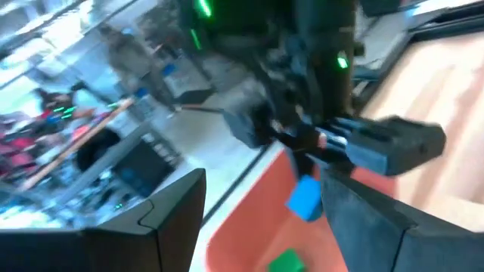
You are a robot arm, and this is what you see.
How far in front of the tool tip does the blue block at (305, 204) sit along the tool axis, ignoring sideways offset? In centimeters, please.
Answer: ~11.2 cm
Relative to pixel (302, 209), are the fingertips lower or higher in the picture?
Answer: Higher
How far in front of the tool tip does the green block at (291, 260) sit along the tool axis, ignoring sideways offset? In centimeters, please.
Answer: ~11.4 cm
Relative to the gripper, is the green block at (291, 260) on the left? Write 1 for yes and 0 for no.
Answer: 0
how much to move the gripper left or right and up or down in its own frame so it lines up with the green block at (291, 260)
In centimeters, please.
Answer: Right: 4.3 cm; down: 16.7 cm
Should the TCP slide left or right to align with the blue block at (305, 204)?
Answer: Right
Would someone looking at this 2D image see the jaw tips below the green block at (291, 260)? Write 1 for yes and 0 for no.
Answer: 0
